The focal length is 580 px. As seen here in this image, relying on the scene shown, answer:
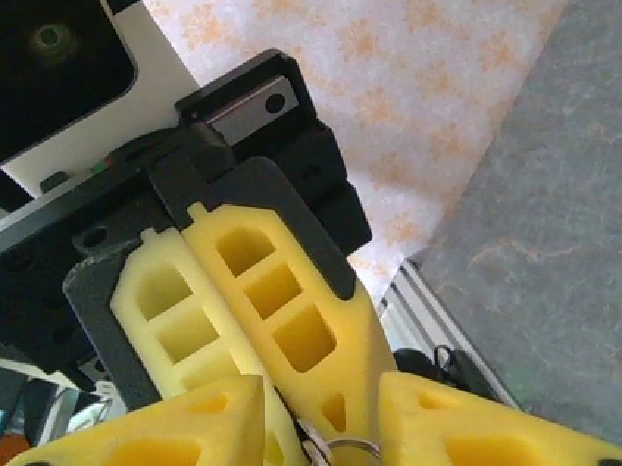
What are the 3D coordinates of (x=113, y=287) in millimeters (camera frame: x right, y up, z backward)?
(-41, -11, -121)

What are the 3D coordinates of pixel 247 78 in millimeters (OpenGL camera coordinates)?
(-17, 43, -156)

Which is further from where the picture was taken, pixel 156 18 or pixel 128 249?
pixel 156 18

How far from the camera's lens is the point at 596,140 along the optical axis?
0.589m

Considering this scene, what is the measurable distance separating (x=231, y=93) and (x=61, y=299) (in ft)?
0.226

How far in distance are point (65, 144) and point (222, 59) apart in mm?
599

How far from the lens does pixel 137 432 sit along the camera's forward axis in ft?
0.246

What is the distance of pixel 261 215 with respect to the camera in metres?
0.125

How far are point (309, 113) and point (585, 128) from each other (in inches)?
21.15

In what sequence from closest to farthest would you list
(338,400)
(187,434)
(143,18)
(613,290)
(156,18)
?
(187,434)
(338,400)
(143,18)
(613,290)
(156,18)

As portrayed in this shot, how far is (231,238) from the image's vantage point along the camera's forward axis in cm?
12.5

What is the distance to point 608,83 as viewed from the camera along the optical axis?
1.961 ft

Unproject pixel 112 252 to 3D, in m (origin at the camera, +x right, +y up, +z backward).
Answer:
(-0.043, -0.004, -0.125)

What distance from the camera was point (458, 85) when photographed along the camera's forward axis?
78.0cm

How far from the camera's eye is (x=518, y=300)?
0.622 metres

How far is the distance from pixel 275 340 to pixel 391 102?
2.292ft

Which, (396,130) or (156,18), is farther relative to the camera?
(396,130)

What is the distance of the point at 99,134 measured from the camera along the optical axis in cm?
15.1

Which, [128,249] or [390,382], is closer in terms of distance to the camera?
[390,382]

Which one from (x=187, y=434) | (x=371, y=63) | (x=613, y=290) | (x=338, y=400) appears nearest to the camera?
(x=187, y=434)

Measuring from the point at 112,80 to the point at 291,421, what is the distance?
0.077m

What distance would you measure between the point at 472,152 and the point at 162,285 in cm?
76.0

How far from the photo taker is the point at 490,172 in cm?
74.9
